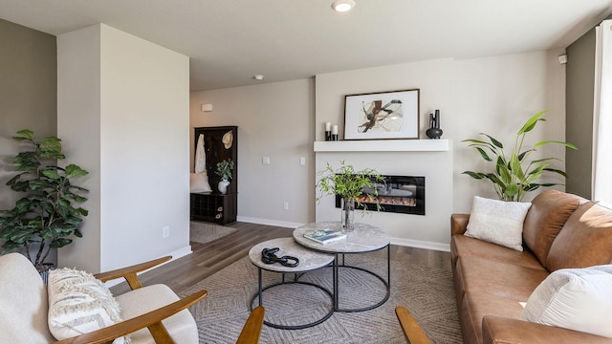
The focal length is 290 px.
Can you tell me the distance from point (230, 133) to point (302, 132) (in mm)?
1307

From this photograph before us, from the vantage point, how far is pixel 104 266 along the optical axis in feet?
8.57

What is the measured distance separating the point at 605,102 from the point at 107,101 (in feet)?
13.9

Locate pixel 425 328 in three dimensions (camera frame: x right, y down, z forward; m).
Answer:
(0.81, 1.06, 1.95)

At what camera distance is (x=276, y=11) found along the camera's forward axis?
238 centimetres

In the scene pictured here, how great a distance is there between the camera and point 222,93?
5094 millimetres

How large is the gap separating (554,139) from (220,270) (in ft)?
13.0

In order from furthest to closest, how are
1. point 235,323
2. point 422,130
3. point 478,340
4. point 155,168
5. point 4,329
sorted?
point 422,130
point 155,168
point 235,323
point 478,340
point 4,329

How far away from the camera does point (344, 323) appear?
2006 millimetres

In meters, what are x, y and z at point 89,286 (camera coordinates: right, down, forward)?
(-0.95, 0.50, 1.26)

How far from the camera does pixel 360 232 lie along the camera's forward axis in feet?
8.32

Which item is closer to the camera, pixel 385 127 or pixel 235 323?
pixel 235 323

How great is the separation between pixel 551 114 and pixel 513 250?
2053mm

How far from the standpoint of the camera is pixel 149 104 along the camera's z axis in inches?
118

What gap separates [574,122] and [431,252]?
79.7 inches

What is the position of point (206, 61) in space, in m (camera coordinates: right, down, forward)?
(-1.25, -1.38, 3.62)

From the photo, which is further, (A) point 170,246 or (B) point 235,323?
(A) point 170,246

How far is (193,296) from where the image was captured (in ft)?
4.27

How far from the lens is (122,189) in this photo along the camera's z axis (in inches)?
109

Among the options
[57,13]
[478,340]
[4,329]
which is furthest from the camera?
[57,13]

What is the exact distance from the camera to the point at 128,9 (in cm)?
231

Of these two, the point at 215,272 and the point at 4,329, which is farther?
the point at 215,272

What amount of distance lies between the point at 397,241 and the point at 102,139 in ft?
11.4
